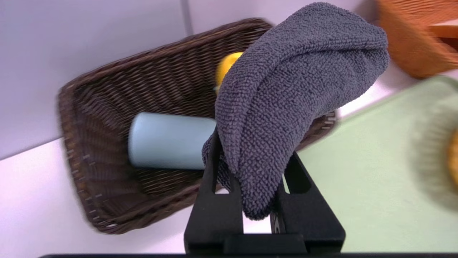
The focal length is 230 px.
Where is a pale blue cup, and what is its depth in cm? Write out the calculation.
Position in the image: (167, 136)
Opposite edges: (168, 168), (173, 115)
Size in the image = sqrt((173 - 168)^2 + (168 - 115)^2) = 53 px
Physical size ≈ 6.6 cm
Depth = focal length * physical size / size in the image = 230 * 6.6 / 53 = 28.6 cm
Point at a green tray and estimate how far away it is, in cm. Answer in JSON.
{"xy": [376, 165], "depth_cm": 34.3}
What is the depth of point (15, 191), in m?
0.330
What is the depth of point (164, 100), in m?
0.365
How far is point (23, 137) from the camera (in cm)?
33.2
